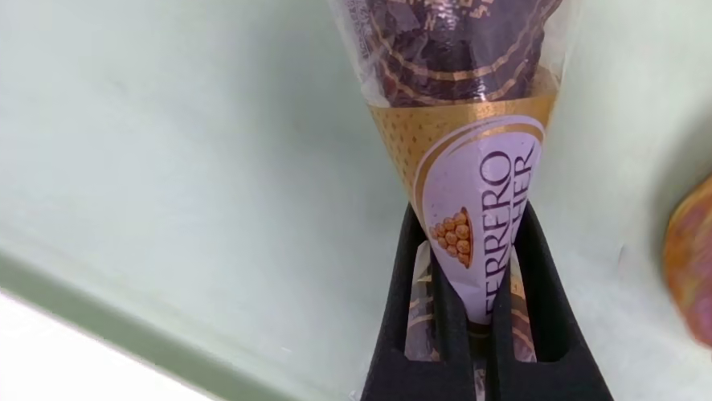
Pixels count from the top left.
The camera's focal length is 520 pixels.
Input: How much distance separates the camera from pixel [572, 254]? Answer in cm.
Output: approx. 17.4 centimeters
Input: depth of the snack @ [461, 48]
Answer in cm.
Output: approx. 6.6 centimeters
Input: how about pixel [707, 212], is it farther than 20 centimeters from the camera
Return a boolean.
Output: false
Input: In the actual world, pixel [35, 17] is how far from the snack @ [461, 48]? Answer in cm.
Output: approx. 18.3 centimeters
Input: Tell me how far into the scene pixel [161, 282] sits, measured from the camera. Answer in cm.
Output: approx. 20.5 centimeters
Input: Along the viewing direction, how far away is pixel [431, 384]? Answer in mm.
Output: approx. 75 millimeters
